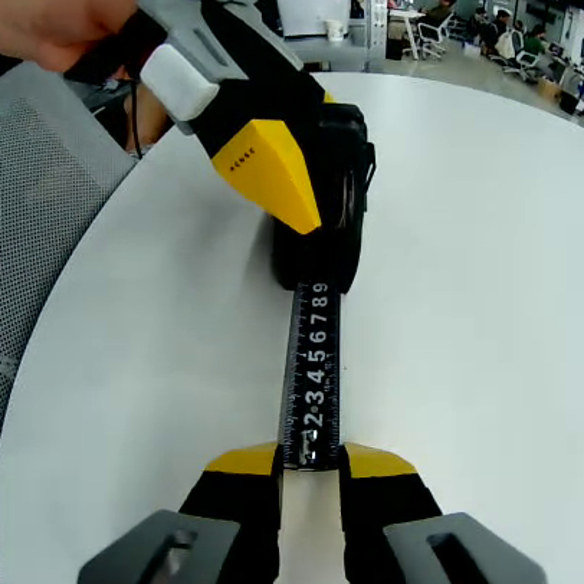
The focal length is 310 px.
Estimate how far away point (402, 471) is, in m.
0.08
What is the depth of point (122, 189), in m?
0.26
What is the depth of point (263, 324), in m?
0.16
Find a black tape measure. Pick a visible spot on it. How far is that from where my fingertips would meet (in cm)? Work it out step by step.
Where the fingertips would meet: pixel (311, 440), depth: about 12.5 cm
Black tape measure: pixel (311, 416), depth: about 12.0 cm
Forward = object depth - fingertip depth = 12.0 - 12.5 = -0.5 cm
Right of the fingertips: about 0.0 cm
Down from the fingertips: about -1.4 cm
Distance = sqrt(forward^2 + right^2 + down^2) = sqrt((-0.5)^2 + 0.0^2 + (-1.4)^2) = 1.5 cm
